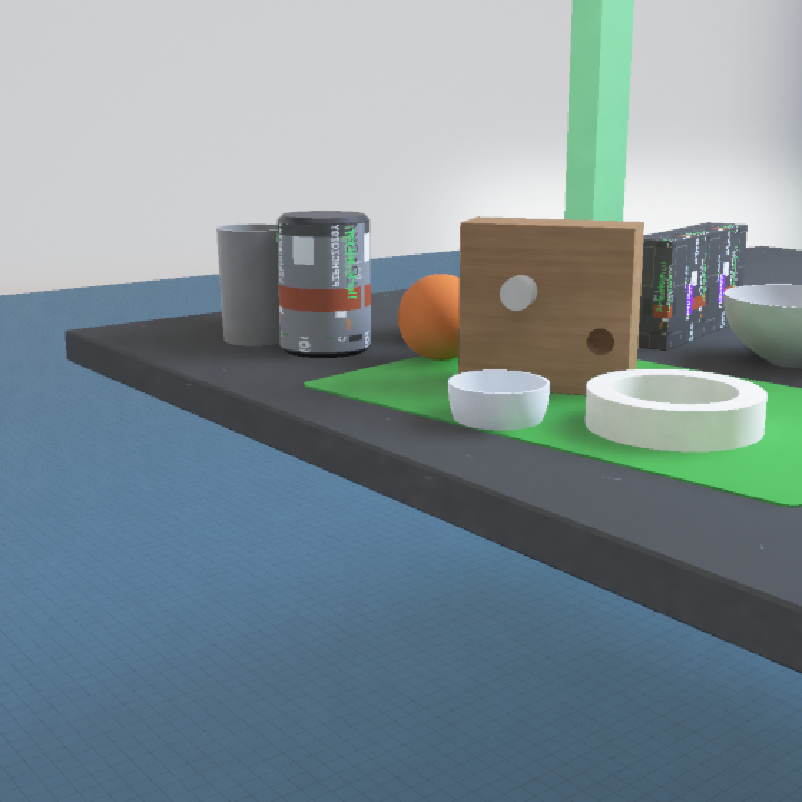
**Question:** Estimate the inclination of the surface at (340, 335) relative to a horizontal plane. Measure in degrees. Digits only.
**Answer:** 90

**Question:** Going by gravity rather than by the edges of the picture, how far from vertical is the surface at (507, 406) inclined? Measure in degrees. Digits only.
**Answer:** 4

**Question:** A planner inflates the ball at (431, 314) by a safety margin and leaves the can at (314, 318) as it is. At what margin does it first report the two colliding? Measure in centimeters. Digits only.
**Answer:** 3.3

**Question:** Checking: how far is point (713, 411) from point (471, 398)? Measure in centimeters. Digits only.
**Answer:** 14.2

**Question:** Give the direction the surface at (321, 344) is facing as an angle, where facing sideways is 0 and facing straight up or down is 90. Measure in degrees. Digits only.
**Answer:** 0

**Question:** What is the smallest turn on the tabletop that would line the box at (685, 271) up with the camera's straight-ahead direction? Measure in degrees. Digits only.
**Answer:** 36

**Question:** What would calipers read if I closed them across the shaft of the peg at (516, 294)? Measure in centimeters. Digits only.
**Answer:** 2.2

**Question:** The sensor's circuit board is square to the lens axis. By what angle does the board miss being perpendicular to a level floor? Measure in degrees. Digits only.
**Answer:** 14

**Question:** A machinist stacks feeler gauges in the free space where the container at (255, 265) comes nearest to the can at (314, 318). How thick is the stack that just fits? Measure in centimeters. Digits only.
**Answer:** 0.8

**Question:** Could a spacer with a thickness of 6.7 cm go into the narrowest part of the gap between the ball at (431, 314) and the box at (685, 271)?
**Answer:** yes

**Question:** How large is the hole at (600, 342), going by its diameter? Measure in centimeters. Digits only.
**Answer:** 1.9

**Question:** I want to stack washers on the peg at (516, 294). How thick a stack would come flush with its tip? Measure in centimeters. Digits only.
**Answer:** 1.7

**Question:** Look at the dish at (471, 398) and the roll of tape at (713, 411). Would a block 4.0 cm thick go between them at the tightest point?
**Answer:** no

